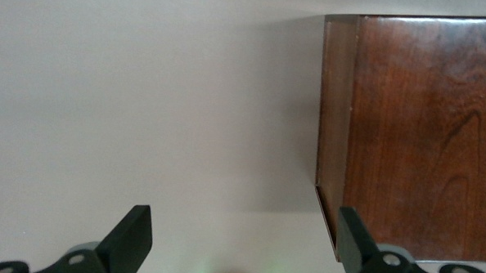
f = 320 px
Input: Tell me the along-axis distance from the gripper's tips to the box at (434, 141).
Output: 24.1 centimetres.
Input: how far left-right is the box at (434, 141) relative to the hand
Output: Approximately 22.8 centimetres to the right.
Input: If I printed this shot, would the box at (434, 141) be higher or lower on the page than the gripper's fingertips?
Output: In the shot, the box at (434, 141) appears higher than the gripper's fingertips.
